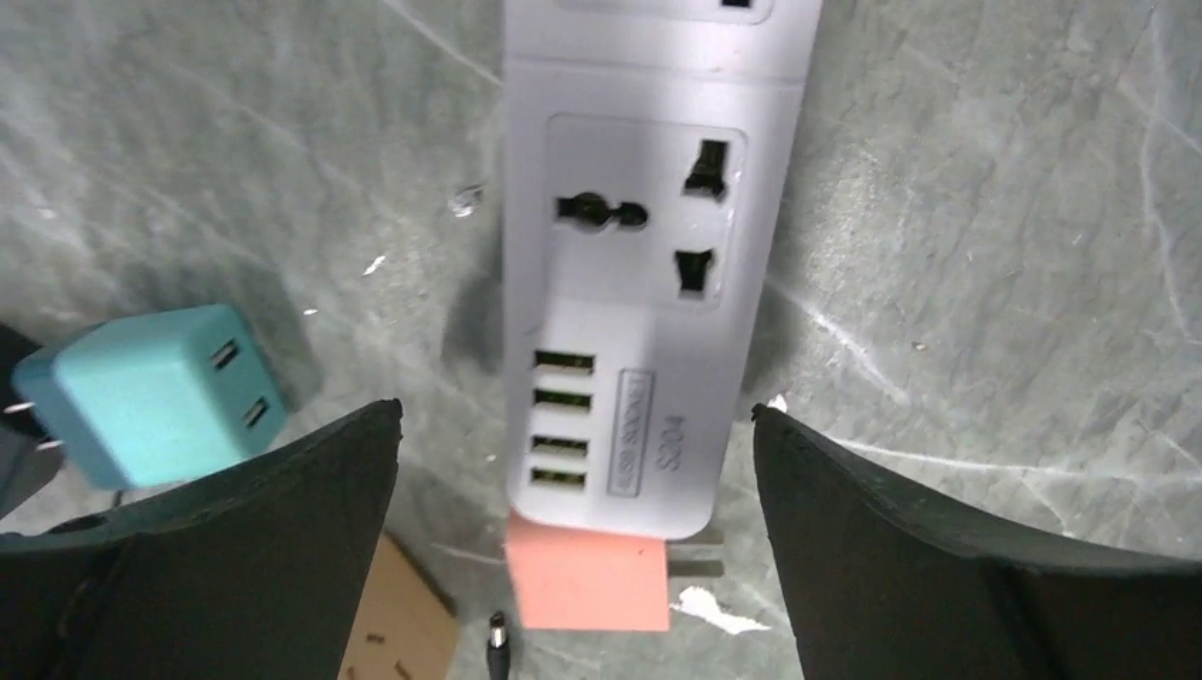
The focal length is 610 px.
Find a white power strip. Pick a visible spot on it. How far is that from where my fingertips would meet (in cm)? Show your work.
Where the fingertips would meet: pixel (574, 415), depth ≈ 14.9 cm
White power strip: pixel (656, 84), depth ≈ 9.8 cm
Ahead = object depth − fingertip depth = 9.8 − 14.9 = -5.1 cm
Right of the fingertips ≈ 1.5 cm
Down from the fingertips ≈ -5.9 cm
Total distance = √(ahead² + right² + down²) = √((-5.1)² + 1.5² + (-5.9)²) = 7.9 cm
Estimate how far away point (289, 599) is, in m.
0.097
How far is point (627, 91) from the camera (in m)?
0.099
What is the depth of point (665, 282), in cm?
11.5
